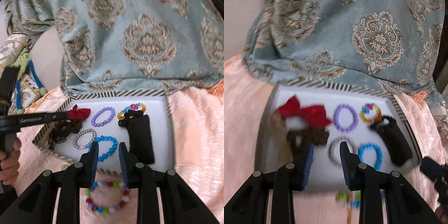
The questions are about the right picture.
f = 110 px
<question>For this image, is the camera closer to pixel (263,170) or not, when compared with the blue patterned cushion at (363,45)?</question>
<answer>Yes.</answer>
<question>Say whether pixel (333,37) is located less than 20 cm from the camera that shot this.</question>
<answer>No.</answer>
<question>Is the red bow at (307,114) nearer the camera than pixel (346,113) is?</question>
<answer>Yes.</answer>
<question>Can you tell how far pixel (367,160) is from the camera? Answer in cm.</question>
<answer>19.4 cm.</answer>
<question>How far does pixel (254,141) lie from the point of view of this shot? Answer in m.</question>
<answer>0.155 m.</answer>
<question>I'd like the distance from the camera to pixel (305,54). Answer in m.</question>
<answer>0.313 m.</answer>
